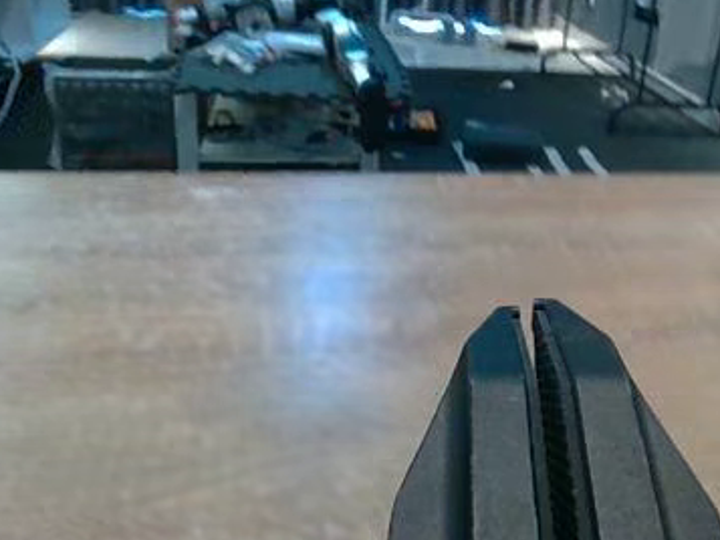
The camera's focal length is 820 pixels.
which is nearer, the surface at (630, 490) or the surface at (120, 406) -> surface at (630, 490)
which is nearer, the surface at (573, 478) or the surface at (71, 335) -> surface at (573, 478)
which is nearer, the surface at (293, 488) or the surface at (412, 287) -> surface at (293, 488)
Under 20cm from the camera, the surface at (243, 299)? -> No
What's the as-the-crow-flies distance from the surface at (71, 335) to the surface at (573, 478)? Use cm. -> 37.2
